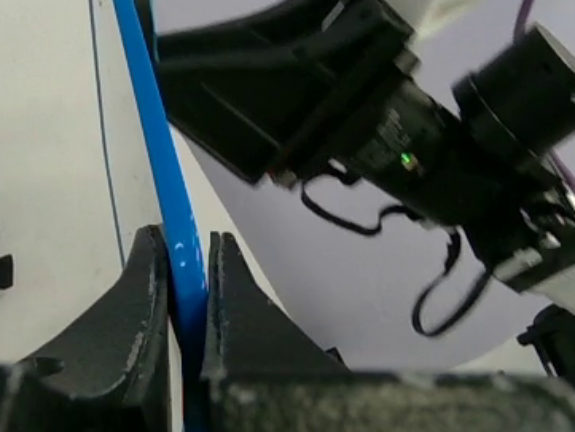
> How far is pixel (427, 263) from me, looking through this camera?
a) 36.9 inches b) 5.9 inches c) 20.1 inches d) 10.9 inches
a
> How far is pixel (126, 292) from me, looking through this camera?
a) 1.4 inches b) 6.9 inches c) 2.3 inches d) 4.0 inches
d
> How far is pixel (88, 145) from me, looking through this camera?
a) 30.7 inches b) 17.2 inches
a
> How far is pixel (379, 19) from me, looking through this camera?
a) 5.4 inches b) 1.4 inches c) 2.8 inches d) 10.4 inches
d
